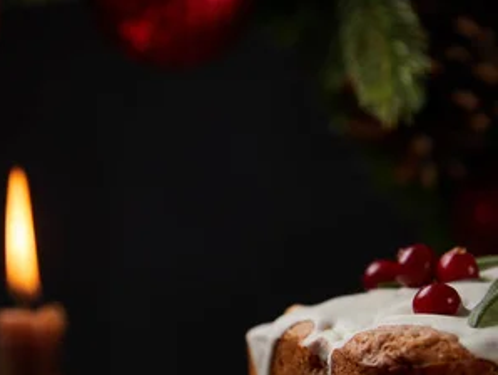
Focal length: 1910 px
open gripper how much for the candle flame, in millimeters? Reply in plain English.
Somewhere near 10 mm.

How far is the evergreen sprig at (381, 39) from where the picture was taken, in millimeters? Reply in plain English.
I'd say 645 mm.

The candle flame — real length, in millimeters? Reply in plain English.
About 48 mm.

